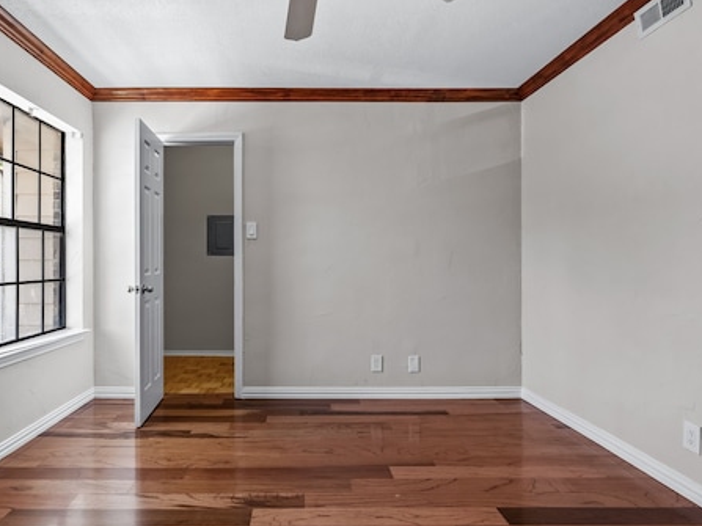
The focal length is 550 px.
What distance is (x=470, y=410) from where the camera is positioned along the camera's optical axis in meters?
3.86

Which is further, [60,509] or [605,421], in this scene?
[605,421]

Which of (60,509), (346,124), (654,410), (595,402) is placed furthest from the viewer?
(346,124)

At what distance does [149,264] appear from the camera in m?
3.56

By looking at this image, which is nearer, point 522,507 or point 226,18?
point 522,507

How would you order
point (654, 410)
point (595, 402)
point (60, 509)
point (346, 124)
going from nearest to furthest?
point (60, 509)
point (654, 410)
point (595, 402)
point (346, 124)

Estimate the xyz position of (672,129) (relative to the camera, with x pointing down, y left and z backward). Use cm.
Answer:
(-60, -144, -264)

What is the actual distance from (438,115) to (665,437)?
2.54 m

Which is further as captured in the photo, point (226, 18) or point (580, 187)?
point (580, 187)

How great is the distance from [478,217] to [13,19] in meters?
3.23

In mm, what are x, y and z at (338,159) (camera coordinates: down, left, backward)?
(-771, 102, -4093)

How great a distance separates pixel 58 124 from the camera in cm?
347

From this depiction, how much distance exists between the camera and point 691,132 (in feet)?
8.28

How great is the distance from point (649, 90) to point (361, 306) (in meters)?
2.21

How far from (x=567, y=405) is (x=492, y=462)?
37.8 inches

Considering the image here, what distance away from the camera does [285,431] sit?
130 inches

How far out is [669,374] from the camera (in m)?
2.67

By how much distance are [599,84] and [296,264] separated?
2217mm

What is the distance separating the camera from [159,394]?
3.84 meters

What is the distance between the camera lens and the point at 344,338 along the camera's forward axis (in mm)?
4097

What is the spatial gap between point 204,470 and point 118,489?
416mm

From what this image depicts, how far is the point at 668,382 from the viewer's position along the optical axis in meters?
2.68

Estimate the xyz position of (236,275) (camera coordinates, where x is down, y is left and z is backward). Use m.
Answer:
(0.09, 0.86, -4.02)
